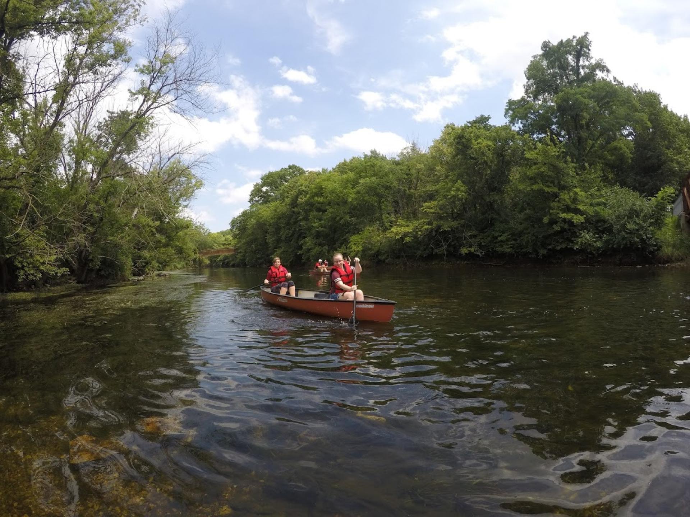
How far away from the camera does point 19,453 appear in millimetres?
3926

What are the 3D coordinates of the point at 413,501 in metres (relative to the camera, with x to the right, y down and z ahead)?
(0.49, 1.75, 3.11)

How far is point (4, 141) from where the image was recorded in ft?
49.9

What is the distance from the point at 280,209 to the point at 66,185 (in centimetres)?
3752

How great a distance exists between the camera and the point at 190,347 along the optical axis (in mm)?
8266

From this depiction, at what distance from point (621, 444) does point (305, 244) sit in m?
46.9

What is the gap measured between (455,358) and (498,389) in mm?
1527

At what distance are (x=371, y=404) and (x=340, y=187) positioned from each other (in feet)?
141

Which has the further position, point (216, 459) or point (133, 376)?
point (133, 376)

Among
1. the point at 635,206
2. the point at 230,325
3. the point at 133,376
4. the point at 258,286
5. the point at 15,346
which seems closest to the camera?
the point at 133,376

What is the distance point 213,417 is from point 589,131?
3882cm

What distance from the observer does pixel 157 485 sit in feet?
11.0

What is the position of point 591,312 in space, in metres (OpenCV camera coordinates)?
(5.85, 1.27, 10.24)

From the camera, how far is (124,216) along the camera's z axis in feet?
76.6

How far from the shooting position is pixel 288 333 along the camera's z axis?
9422mm

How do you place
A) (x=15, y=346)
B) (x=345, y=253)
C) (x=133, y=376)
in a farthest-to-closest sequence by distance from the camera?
(x=345, y=253), (x=15, y=346), (x=133, y=376)

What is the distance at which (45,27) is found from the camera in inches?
600

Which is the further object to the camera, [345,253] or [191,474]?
[345,253]

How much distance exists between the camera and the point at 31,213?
17344 millimetres

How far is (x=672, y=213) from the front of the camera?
93.9ft

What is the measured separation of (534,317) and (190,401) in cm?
776

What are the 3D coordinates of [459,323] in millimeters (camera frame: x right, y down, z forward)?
(2545, 1447, 9633)

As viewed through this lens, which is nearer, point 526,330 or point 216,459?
point 216,459
